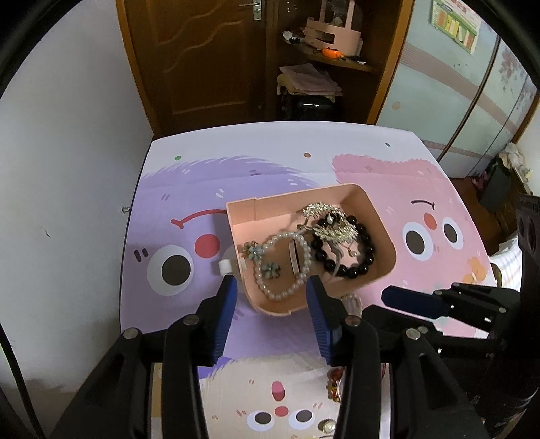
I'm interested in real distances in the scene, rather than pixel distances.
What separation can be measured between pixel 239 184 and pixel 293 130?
17.0cm

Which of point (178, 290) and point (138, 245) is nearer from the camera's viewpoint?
point (178, 290)

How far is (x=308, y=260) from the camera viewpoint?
211 millimetres

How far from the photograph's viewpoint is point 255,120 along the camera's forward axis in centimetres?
140.3

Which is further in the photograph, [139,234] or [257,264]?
[139,234]

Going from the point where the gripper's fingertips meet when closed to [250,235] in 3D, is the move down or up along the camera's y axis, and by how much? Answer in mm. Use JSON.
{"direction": "up", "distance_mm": 27}

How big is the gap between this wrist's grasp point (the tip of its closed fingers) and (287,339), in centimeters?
11.2

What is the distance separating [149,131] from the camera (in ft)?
3.867

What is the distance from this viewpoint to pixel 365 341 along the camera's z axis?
0.201ft

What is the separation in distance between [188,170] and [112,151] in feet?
2.772

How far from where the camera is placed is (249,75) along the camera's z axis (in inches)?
42.23

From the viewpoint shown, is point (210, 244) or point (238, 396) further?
point (210, 244)

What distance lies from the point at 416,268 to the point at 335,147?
254 millimetres

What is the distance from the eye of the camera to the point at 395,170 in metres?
0.336

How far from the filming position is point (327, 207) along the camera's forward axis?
0.262m

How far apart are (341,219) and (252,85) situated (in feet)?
4.318

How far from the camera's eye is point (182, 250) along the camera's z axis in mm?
247

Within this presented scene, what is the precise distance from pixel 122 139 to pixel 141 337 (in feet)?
3.968

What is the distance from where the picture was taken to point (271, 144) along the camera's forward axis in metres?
0.347

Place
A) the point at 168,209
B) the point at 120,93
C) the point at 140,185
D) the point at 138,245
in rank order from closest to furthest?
the point at 138,245, the point at 168,209, the point at 140,185, the point at 120,93

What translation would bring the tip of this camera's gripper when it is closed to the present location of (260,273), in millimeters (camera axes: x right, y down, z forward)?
(-9, 15, 101)

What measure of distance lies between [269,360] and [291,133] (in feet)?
1.213

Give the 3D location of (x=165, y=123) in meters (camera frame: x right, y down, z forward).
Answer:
(-0.757, -0.778, 1.241)

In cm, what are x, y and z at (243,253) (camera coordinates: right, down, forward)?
(-2.9, 2.8, 24.3)

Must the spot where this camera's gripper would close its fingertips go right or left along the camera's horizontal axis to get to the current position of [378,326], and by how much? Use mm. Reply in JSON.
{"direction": "right", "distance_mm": 73}

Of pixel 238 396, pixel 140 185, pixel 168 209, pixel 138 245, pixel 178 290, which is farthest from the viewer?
pixel 140 185

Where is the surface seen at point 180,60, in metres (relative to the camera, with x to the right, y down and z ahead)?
(-0.535, -1.029, 0.863)
